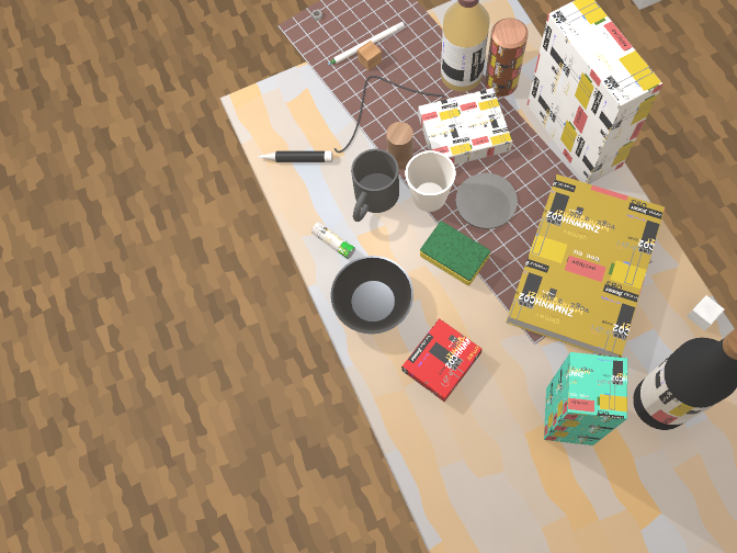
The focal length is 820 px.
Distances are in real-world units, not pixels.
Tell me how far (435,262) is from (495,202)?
13.7 centimetres

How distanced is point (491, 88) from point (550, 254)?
28.8 centimetres

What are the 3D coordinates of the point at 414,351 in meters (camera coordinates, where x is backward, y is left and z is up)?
(-1.150, -0.064, -0.105)

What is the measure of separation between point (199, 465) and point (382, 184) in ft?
3.417

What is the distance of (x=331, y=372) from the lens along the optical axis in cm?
206.2

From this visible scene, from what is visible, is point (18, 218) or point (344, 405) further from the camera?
point (18, 218)

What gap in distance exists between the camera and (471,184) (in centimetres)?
125.9

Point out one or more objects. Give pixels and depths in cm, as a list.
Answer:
- mug [374,176]: 127.4 cm
- marker [299,156]: 127.9 cm
- bowl [372,294]: 120.6 cm
- cube [705,313]: 114.2 cm

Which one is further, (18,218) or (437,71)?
(18,218)

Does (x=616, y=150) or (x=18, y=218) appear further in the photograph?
(x=18, y=218)

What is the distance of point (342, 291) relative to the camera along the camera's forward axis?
3.928 feet

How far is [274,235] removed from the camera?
86.72 inches

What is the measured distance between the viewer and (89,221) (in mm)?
2248

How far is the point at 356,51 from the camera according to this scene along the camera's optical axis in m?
1.352

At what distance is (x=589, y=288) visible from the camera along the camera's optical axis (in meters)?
1.165

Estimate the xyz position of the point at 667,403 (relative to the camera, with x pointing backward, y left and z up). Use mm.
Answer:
(-1016, -367, -156)

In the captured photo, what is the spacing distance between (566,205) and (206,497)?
120.1cm

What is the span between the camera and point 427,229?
1242 millimetres
